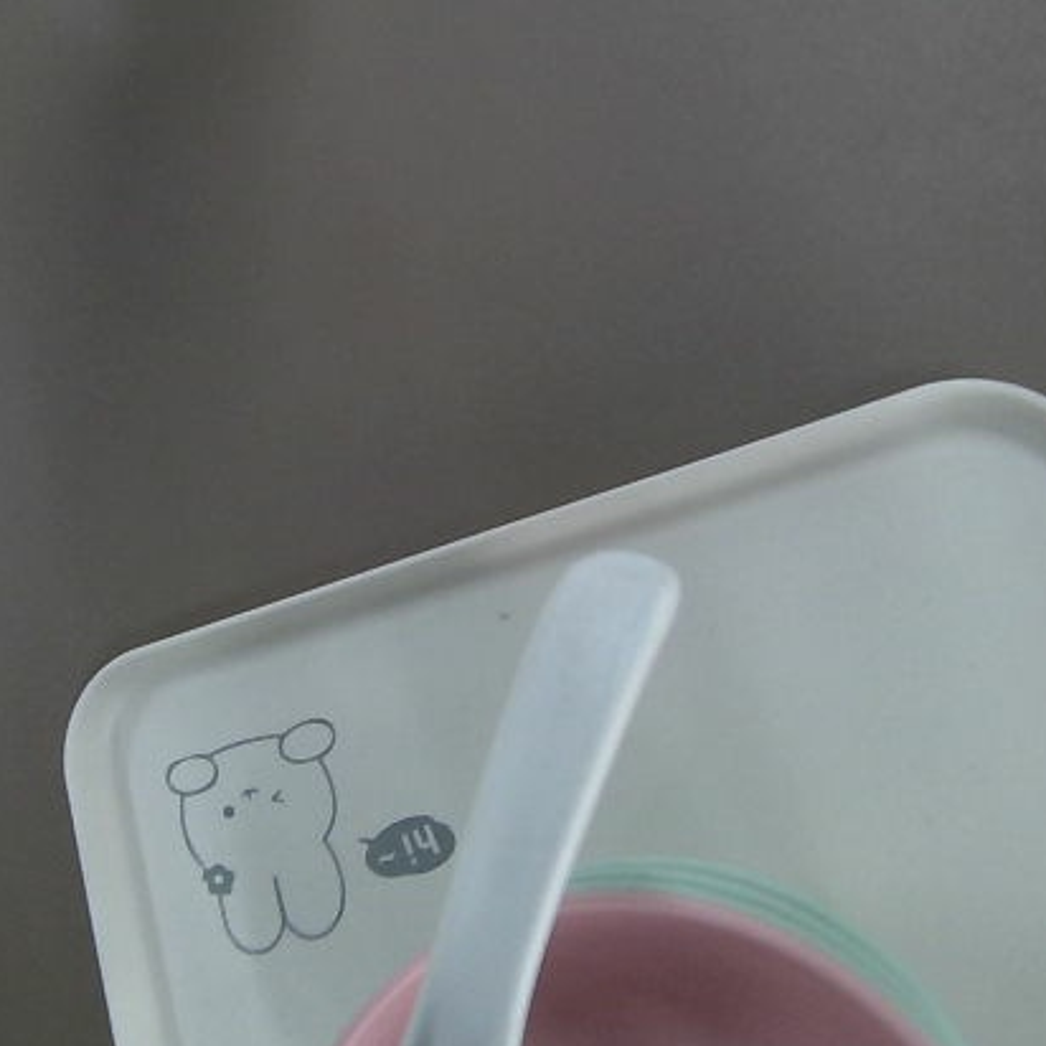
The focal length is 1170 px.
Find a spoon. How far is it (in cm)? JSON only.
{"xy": [610, 608], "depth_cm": 32.1}
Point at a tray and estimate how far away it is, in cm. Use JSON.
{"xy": [920, 709], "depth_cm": 29.7}
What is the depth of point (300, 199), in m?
0.386
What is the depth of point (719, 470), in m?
0.321
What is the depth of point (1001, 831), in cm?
28.7
